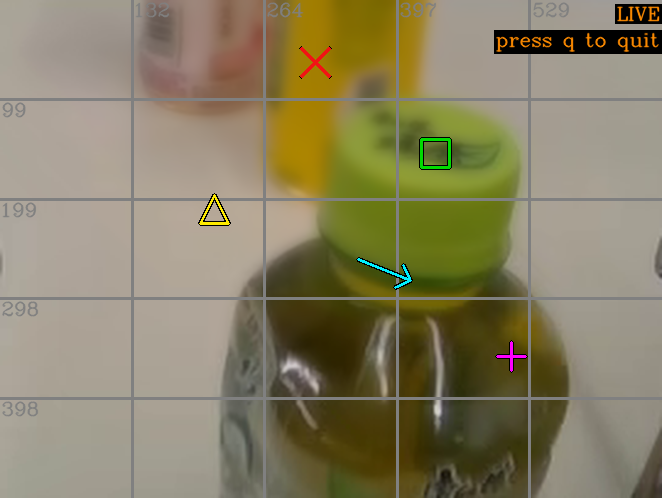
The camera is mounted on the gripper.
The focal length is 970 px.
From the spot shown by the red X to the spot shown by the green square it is 219 millimetres.
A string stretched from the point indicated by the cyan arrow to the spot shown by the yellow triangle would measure 249 millimetres.
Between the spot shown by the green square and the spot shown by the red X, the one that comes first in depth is the spot shown by the green square.
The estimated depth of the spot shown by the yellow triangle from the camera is 392 millimetres.
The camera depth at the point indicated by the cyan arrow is 151 millimetres.
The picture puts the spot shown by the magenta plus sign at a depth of 161 millimetres.
